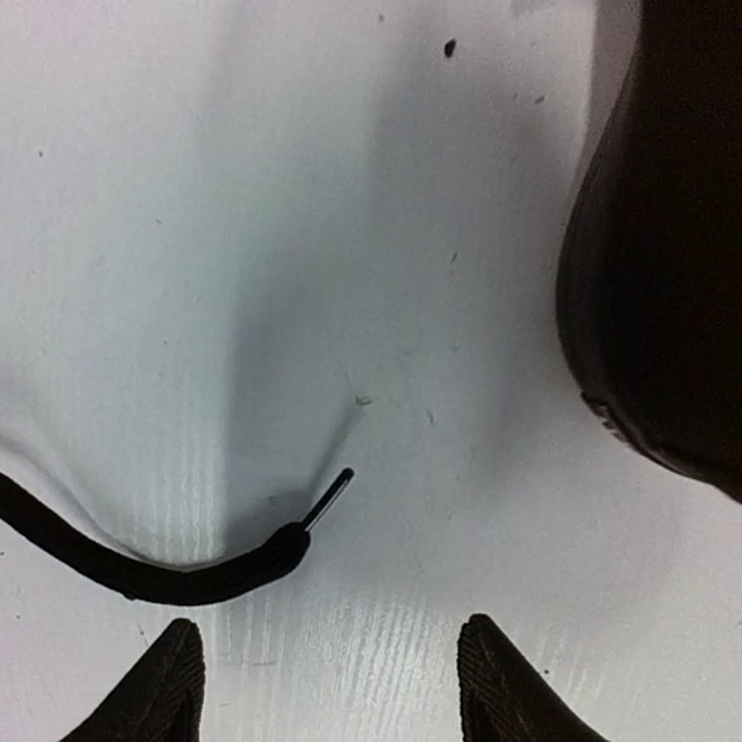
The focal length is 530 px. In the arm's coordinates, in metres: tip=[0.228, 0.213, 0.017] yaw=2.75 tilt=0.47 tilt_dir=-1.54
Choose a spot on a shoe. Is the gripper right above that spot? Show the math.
Shoe: pixel (699, 279)
Going straight down, the gripper lands at: (362, 588)
Offset right in the image ≈ 0.056 m
Offset up in the image ≈ 0.065 m
Image right, in the arm's axes = (cos(yaw), sin(yaw)) = (cos(2.75), sin(2.75)) = (-0.924, 0.382)
Image up, in the arm's axes = (-sin(yaw), cos(yaw)) = (-0.382, -0.924)
Move = offset right * image right + offset up * image up = 0.056 * (-0.924, 0.382) + 0.065 * (-0.382, -0.924) = (-0.077, -0.039) m
Goal = tip + move = (0.228, 0.213) + (-0.077, -0.039) = (0.151, 0.174) m
Length of the move = sqrt((-0.077)^2 + (-0.039)^2) = 0.086 m
Lined up (within 0.02 m)? 0.086 >= 0.02, so no
